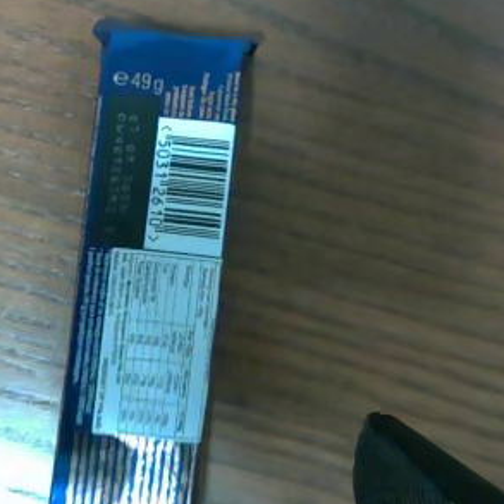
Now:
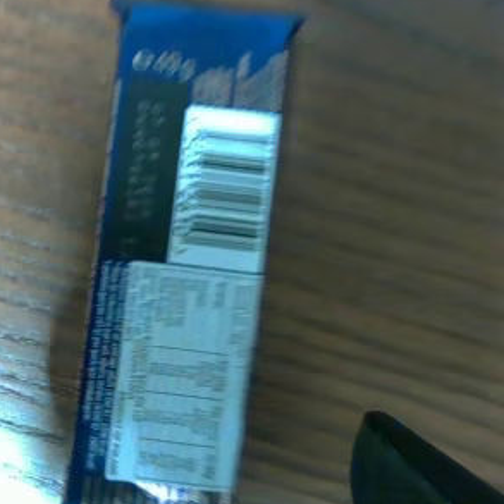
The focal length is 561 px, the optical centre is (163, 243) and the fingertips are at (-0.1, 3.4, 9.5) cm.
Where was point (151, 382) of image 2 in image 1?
[130, 350]
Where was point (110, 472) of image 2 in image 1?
[96, 426]
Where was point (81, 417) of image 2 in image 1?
[71, 379]
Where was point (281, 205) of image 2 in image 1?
[239, 200]
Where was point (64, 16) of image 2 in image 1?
[55, 41]
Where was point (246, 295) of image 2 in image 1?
[211, 275]
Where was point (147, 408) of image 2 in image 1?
[126, 372]
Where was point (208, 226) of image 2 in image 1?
[177, 217]
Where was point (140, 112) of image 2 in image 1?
[118, 123]
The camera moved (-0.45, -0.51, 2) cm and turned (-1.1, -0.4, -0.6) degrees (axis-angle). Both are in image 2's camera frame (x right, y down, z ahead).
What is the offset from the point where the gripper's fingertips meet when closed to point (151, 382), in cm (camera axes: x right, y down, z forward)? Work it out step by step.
Same point in image 1: (130, 350)
Lens distortion: small
With the camera's turn undone = (130, 350) rotated by (1.1, 0.4, 0.6) degrees = (133, 339)
Disparity in y = 339 − 382 = -43 px
Pixels from centre = 339 − 243 = 96 px
Depth = (focal length × move down − pixels from centre × move ahead) ÷ disparity = (561 × (-0.51) − 96 × 2) ÷ (-43) = (-286.11 − 192) ÷ (-43) = -478.11 ÷ (-43) = 11.1 cm
Right of the camera = (x − centre x) × depth ÷ focal length = (151 − 163) × 11.1 ÷ 561 = -0.2 cm
Down from the camera = (y − centre y) × depth ÷ focal length = (382 − 243) × 11.1 ÷ 561 = 2.8 cm
Offset = (right, down, depth) − fingertips = (-0.2, 2.8, 11.1) − (-0.1, 3.4, 9.5) = (-0.1, -0.6, 1.6) cm
Between the fingers? no
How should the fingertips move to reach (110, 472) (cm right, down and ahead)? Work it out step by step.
Same point in image 1: (96, 426)
Lens distortion: small
With the camera's turn undone = (96, 426) rotated by (1.1, 0.4, 0.6) degrees = (99, 413)
Disparity in y = 413 − 472 = -59 px
Pixels from centre = 413 − 243 = 170 px
Depth = (focal length × move down − pixels from centre × move ahead) ÷ disparity = (561 × (-0.51) − 170 × 2) ÷ (-59) = (-286.11 − 340) ÷ (-59) = -626.11 ÷ (-59) = 10.6 cm
Right of the camera = (x − centre x) × depth ÷ focal length = (110 − 163) × 10.6 ÷ 561 = -1.0 cm
Down from the camera = (y − centre y) × depth ÷ focal length = (472 − 243) × 10.6 ÷ 561 = 4.3 cm
Offset = (right, down, depth) − fingertips = (-1.0, 4.3, 10.6) − (-0.1, 3.4, 9.5) = (-0.9, 0.9, 1.1) cm
Between the fingers? maybe
